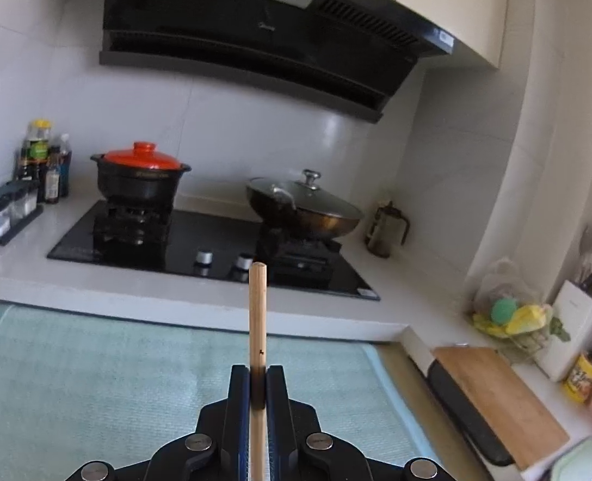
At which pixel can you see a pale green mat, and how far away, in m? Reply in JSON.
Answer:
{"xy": [39, 398], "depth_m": 0.308}

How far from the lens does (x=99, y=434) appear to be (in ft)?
0.995

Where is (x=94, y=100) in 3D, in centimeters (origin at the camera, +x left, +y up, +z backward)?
(58.9, 45.4, -83.1)

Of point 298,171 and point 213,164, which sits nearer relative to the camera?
point 213,164

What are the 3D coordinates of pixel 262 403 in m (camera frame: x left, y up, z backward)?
(0.011, -0.055, -0.105)

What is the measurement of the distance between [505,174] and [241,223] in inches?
30.59

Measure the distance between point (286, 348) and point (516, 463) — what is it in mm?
460

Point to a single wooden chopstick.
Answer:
(257, 322)

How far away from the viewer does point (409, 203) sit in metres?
1.114

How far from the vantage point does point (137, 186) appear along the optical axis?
2.224 ft

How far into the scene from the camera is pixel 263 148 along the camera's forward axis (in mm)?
1056

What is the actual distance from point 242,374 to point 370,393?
0.509 meters

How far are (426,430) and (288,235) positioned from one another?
538 mm

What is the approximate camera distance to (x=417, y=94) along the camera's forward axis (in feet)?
3.680

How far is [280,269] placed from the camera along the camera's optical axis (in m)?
0.777

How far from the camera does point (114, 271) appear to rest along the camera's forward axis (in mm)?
560

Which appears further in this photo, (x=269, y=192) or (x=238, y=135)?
(x=238, y=135)

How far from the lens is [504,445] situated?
0.386m

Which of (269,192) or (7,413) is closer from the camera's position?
(7,413)
